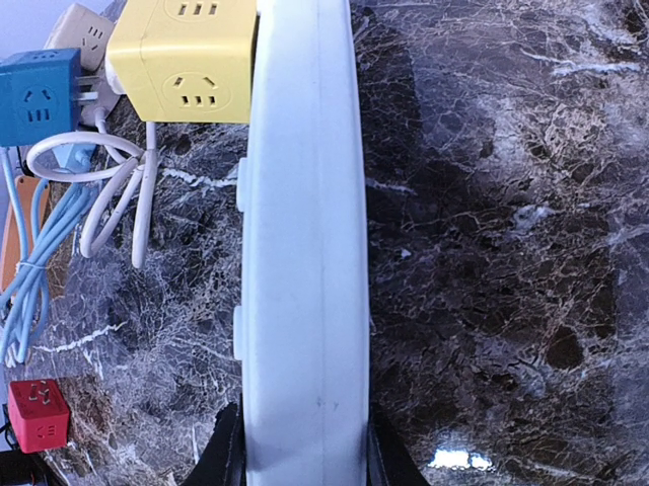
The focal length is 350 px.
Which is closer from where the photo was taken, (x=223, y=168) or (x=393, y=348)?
(x=393, y=348)

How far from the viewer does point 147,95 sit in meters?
0.130

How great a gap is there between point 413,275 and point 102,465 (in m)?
0.127

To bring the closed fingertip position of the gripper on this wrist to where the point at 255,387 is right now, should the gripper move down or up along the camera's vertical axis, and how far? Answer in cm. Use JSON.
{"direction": "up", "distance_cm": 2.0}

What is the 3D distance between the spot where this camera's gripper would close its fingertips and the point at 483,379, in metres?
0.072

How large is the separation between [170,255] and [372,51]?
17.4 cm

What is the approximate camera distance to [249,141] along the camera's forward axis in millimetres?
84

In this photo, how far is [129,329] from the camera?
0.231 m

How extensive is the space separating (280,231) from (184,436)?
0.189 m

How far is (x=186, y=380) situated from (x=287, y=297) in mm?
159

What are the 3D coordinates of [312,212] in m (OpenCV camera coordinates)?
(-0.001, -0.007, 0.080)

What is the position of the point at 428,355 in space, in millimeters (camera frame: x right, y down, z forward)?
(47, 46, 133)

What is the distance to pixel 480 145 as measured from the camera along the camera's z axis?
0.133 m

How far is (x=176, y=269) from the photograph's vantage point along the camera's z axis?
21.0cm

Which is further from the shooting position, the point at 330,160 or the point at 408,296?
the point at 408,296

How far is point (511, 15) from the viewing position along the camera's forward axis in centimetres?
12.8

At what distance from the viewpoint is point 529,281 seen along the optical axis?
0.118m

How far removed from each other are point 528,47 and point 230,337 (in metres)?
0.214

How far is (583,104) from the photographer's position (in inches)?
4.37

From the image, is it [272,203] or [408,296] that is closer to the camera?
[272,203]

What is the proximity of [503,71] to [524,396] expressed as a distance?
5.54 inches

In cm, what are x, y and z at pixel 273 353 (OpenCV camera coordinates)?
(-0.9, 2.4, 7.3)

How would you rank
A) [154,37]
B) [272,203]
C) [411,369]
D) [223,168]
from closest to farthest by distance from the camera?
[272,203]
[154,37]
[411,369]
[223,168]

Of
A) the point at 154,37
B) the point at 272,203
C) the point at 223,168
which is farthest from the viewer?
the point at 223,168

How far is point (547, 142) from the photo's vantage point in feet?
0.390

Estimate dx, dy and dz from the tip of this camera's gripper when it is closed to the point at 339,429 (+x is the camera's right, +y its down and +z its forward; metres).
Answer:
(0.005, -0.009, -0.022)

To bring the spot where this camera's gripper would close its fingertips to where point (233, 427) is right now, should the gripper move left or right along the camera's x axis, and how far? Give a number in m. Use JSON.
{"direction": "left", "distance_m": 0.019}
